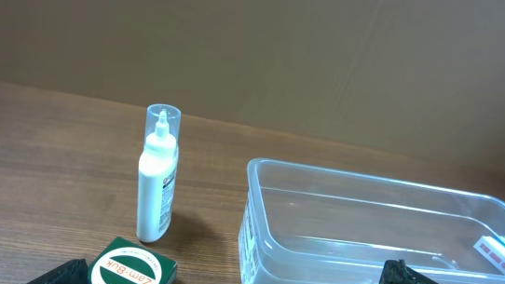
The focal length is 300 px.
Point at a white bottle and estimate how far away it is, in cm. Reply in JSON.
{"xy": [157, 162], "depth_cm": 26.6}
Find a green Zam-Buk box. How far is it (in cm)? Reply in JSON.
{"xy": [130, 271], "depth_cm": 25.2}
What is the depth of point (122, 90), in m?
0.580
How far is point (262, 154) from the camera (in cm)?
53.4
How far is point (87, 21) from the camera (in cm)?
51.1
